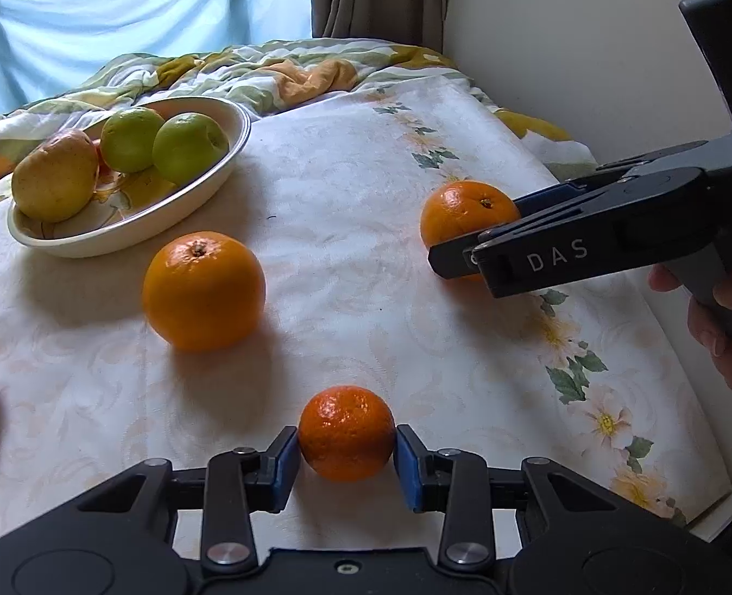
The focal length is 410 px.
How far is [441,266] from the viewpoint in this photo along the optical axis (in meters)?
0.200

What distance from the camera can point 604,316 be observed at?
203 millimetres

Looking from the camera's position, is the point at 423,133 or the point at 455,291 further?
the point at 423,133

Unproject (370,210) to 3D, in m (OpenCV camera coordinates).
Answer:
(0.003, -0.055, 0.252)

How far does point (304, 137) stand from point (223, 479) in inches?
11.30

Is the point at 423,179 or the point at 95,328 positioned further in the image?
the point at 423,179

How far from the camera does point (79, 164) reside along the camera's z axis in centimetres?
21.3

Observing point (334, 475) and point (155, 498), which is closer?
point (155, 498)

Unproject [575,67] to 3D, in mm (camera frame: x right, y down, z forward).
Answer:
(452, -511, 688)

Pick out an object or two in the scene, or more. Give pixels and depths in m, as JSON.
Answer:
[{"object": "small mandarin", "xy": [346, 433], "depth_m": 0.123}, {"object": "cream bowl", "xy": [218, 174], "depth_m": 0.225}]

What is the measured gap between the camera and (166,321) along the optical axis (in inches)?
6.17

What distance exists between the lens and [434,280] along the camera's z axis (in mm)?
217

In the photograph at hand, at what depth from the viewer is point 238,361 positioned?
179mm

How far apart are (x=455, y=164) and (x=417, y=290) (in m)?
0.134

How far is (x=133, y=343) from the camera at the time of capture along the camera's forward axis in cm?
18.1

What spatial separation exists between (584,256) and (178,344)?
0.164 metres

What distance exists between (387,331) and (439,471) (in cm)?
9.9

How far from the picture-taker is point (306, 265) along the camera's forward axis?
21.9 centimetres
